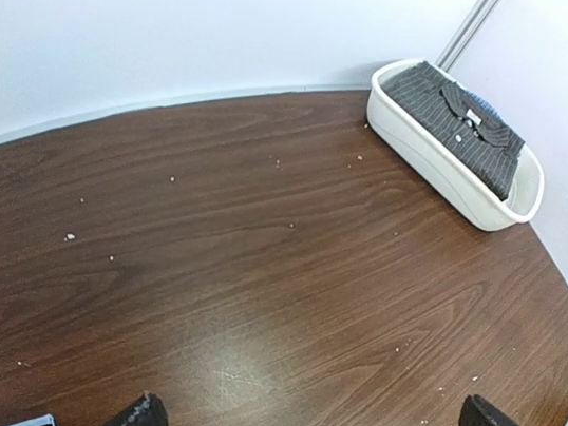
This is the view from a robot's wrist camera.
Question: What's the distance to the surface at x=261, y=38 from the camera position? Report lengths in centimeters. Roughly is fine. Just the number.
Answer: 50

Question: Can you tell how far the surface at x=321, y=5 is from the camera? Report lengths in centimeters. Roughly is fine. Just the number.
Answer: 49

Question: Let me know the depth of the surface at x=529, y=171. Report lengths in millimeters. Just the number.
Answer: 582

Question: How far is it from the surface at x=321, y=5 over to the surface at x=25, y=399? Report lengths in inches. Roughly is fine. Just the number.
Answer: 24

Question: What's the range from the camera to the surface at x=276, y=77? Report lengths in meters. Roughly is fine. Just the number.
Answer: 0.58

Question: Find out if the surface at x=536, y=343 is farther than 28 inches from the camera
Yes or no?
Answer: No.

